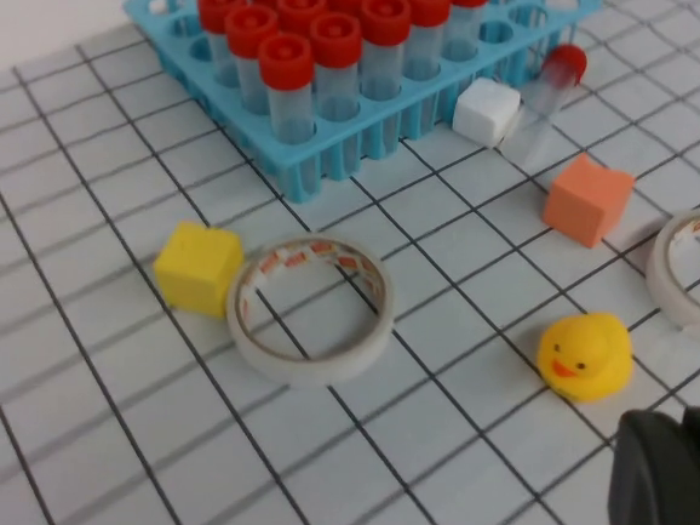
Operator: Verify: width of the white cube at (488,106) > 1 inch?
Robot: yes
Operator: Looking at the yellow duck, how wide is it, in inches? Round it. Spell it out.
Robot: two inches
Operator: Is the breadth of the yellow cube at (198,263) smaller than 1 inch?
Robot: no
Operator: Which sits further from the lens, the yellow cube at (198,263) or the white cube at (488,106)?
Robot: the white cube
